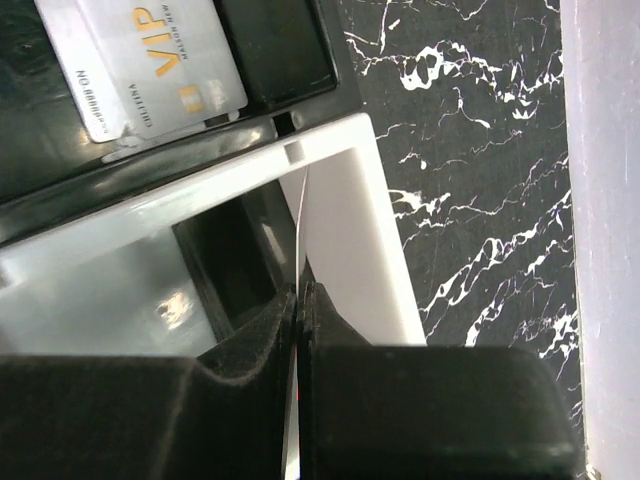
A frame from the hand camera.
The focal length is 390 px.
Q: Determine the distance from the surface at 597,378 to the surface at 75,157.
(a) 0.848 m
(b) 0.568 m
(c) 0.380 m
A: (b) 0.568 m
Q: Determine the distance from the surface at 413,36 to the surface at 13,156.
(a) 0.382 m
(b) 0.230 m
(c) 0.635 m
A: (b) 0.230 m
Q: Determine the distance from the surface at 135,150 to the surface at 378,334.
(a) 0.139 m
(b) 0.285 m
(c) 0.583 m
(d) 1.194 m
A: (a) 0.139 m
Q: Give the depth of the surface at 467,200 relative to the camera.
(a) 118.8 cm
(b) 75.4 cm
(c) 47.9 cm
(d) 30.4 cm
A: (d) 30.4 cm
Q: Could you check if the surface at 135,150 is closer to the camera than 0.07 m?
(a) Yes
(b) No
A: (b) No
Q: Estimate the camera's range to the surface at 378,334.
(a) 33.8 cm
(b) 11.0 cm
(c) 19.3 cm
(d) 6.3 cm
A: (c) 19.3 cm
